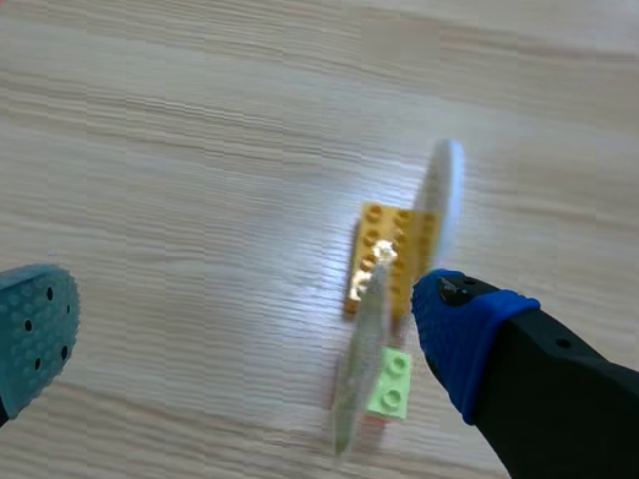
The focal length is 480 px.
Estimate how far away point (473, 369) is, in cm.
9.9
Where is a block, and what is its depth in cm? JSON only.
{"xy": [389, 384], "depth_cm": 25.4}
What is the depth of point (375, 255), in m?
0.291
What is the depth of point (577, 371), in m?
0.073
